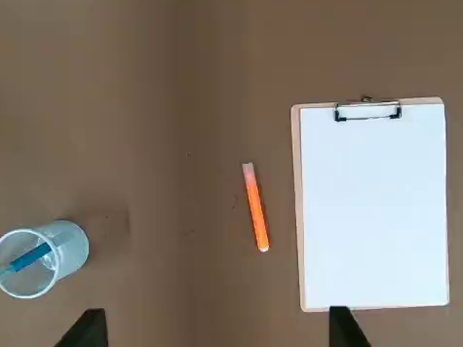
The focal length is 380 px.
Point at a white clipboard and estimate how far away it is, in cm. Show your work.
Location: (372, 206)
Edges: (367, 102), (377, 308)
Apparent size = √((377 − 367)² + (308 − 102)²) = 206 px
True size ≈ 30.8 cm
Distance = focal length × true size ÷ apparent size = 380 × 30.8 ÷ 206 = 56.8 cm
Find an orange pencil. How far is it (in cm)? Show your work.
Location: (255, 219)
Edges: (247, 162), (264, 251)
Apparent size = √((264 − 247)² + (251 − 162)²) = 91 px
True size ≈ 13.5 cm
Distance = focal length × true size ÷ apparent size = 380 × 13.5 ÷ 91 = 56.4 cm
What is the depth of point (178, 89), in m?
0.56
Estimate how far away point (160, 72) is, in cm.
56.2
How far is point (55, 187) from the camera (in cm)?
56.9
